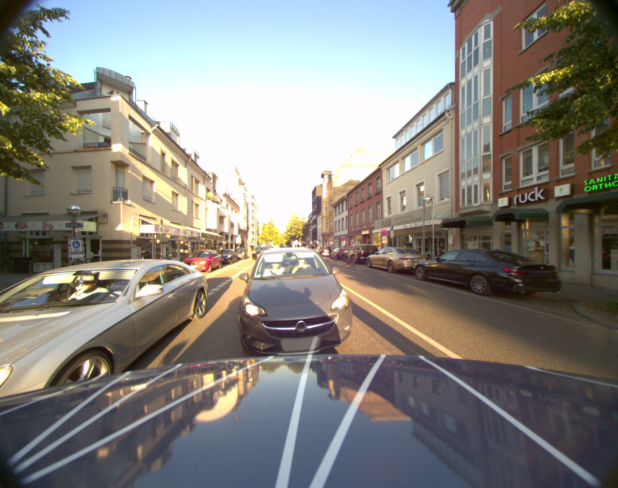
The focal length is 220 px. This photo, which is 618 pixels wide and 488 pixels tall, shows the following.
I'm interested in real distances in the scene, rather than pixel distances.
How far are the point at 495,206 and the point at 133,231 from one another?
20615mm

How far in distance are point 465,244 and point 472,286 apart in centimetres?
720

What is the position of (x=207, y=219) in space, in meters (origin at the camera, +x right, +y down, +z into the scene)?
(-13.11, -3.42, 27.59)

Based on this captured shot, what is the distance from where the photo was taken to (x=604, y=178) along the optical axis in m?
7.19

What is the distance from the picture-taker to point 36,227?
1185 centimetres

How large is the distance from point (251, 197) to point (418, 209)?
54.0 metres

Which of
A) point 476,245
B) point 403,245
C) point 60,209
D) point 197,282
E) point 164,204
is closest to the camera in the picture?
point 197,282

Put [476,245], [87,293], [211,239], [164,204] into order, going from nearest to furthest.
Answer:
[87,293] → [476,245] → [164,204] → [211,239]

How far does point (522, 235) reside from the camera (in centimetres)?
968

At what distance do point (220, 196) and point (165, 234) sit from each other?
806 inches

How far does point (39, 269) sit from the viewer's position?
13.7m

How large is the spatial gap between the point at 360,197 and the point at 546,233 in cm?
2173

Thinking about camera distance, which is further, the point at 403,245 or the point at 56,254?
the point at 403,245

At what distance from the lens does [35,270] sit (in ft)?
45.3

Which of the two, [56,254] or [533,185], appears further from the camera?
[56,254]

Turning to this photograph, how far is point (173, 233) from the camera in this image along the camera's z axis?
16294mm

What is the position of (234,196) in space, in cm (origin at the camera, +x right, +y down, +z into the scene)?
(-1585, -1039, 4565)

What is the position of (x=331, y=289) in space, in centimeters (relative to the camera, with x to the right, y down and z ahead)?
(34, 68, 343)

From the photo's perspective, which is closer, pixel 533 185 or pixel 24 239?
pixel 533 185

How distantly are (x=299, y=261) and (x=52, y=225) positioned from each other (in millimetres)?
15593

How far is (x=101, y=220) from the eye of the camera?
12841 millimetres

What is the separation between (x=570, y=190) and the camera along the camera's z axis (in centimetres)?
790

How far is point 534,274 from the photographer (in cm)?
578
